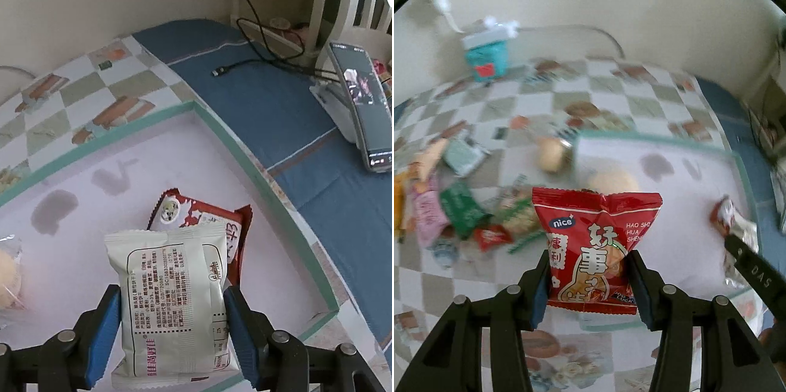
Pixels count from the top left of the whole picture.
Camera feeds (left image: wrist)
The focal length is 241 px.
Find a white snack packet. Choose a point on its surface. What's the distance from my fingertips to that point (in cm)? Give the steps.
Where the fingertips would meet: at (172, 293), depth ~ 12.9 cm
White snack packet: at (172, 295), depth ~ 10.6 cm
Forward = object depth - fingertip depth = 10.6 - 12.9 = -2.3 cm
Right of the fingertips ~ 0.0 cm
Down from the fingertips ~ -0.5 cm
Distance = sqrt(forward**2 + right**2 + down**2) = sqrt((-2.3)**2 + 0.0**2 + (-0.5)**2) = 2.4 cm
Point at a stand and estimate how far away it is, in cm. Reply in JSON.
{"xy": [343, 117], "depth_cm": 22.5}
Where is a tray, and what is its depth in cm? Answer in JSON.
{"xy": [283, 206], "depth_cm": 16.9}
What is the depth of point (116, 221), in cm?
20.8
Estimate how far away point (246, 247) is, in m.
0.19
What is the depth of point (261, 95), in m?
0.26
